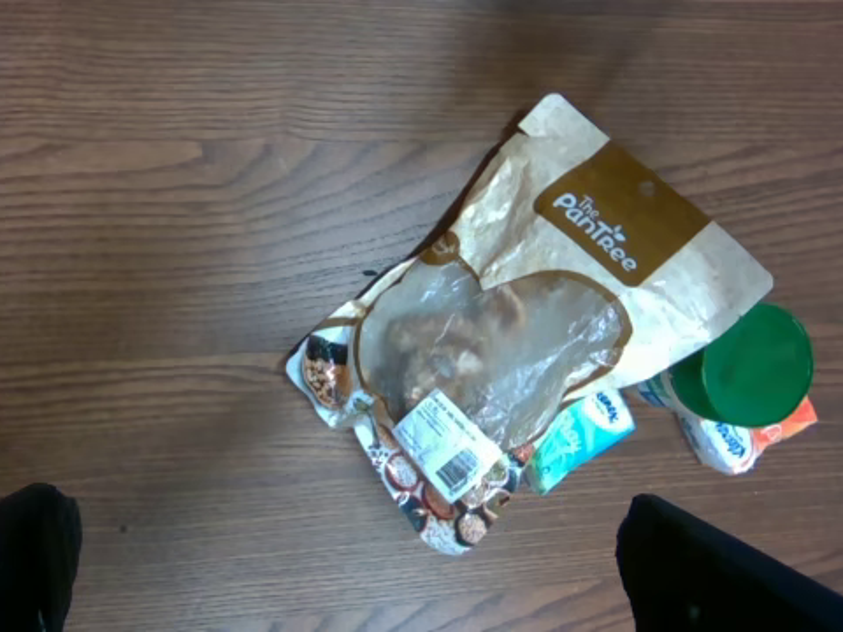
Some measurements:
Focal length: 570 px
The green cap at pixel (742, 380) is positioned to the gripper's right.
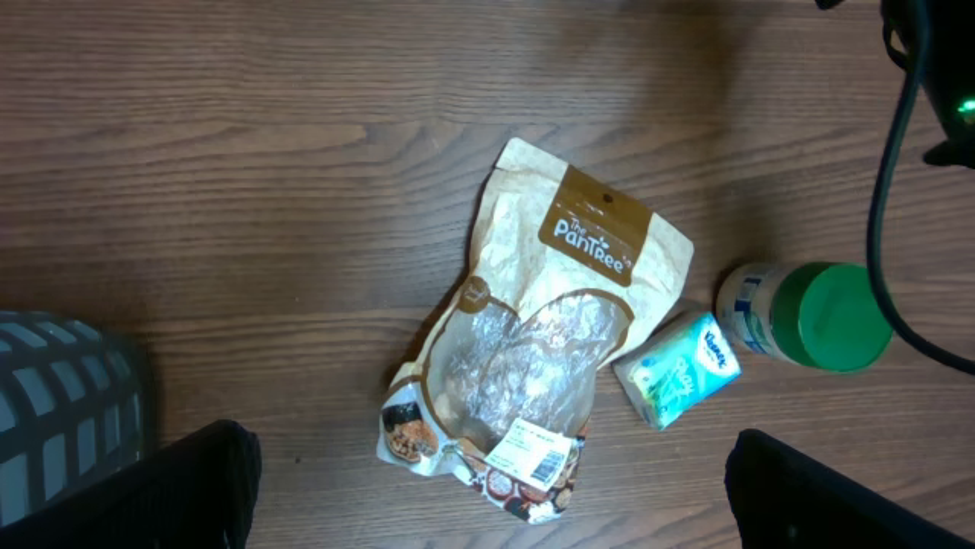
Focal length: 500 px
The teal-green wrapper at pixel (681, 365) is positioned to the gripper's right.
